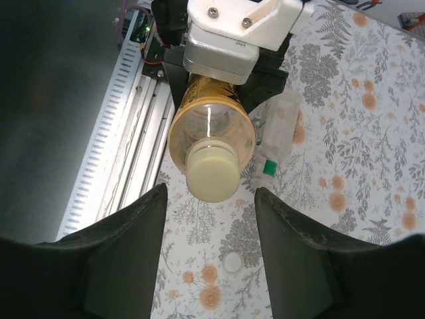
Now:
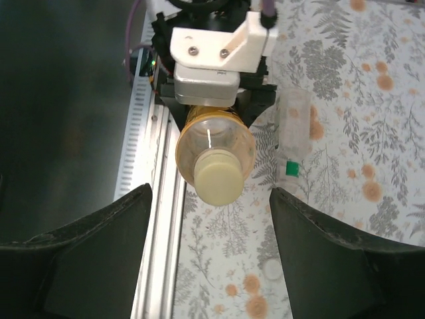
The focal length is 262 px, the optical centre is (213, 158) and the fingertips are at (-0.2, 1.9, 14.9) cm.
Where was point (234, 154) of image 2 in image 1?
[234, 148]
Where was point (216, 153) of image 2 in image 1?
[216, 146]
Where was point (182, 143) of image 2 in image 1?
[178, 122]
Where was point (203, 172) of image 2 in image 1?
[200, 164]
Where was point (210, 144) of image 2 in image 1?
[209, 131]
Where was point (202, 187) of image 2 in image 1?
[196, 180]
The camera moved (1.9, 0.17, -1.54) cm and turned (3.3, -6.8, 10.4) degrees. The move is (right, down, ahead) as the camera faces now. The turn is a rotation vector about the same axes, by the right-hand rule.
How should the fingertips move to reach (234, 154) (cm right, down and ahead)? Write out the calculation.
Same point in image 1: (234, 148)
Lens distortion: small
Corrected for the turn = (234, 148) rotated by (-3.3, 6.8, -10.4) degrees = (265, 156)
Shift in x = 265 - 234 = 31 px
Pixels from centre = 265 - 213 = 52 px
Depth = (focal length × move right - pixels from centre × move ahead) / shift = (262 × 1.9 - 52 × (-1.54)) / 31 = (497.8 - (-80.08)) / 31 = 577.88 / 31 = 18.6 cm
Right of the camera = (x - centre x) × depth / focal length = (234 - 213) × 18.6 / 262 = 1.5 cm
Down from the camera = (y - centre y) × depth / focal length = (154 - 158) × 18.6 / 262 = -0.3 cm
Offset = (right, down, depth) - fingertips = (1.5, -0.3, 18.6) - (-0.2, 1.9, 14.9) = (1.7, -2.2, 3.7) cm
Would the fingertips close on that exact spot? no
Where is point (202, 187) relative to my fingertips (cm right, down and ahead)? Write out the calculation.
Same point in image 1: (196, 180)
Lens distortion: small
Corrected for the turn = (196, 180) rotated by (-3.3, 6.8, -10.4) degrees = (233, 195)
Shift in x = 233 - 202 = 31 px
Pixels from centre = 233 - 213 = 20 px
Depth = (focal length × move right - pixels from centre × move ahead) / shift = (262 × 1.9 - 20 × (-1.54)) / 31 = (497.8 - (-30.8)) / 31 = 528.6 / 31 = 17.1 cm
Right of the camera = (x - centre x) × depth / focal length = (202 - 213) × 17.1 / 262 = -0.7 cm
Down from the camera = (y - centre y) × depth / focal length = (187 - 158) × 17.1 / 262 = 1.9 cm
Offset = (right, down, depth) - fingertips = (-0.7, 1.9, 17.1) - (-0.2, 1.9, 14.9) = (-0.5, 0.0, 2.2) cm
Would the fingertips close on that exact spot? maybe
